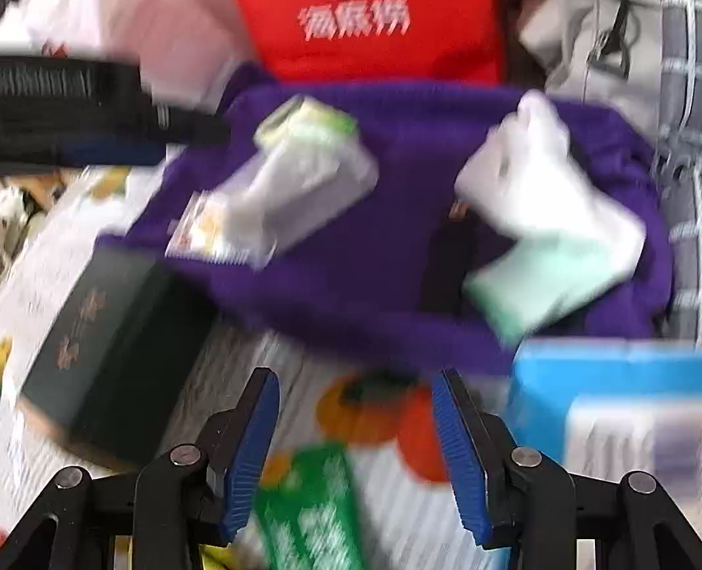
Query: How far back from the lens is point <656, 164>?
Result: Depth: 19.5 centimetres.
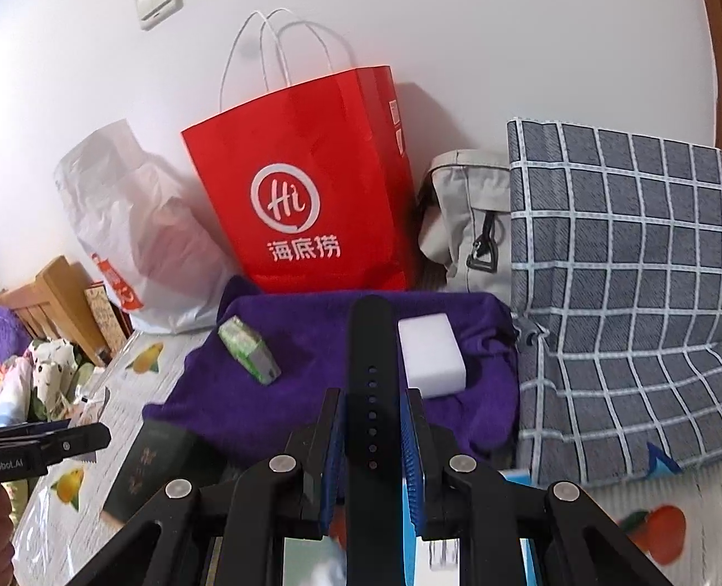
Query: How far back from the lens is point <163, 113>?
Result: Depth: 43.7 centimetres.
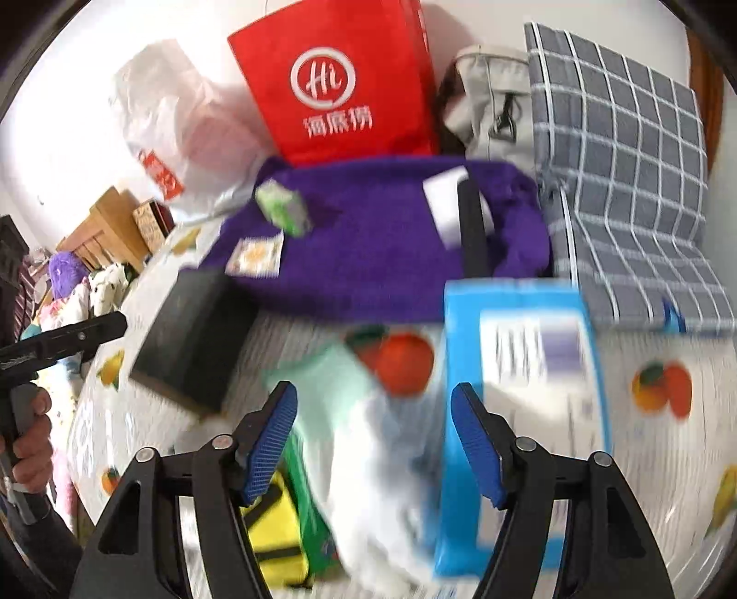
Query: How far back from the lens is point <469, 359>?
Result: Depth: 13.3 centimetres.
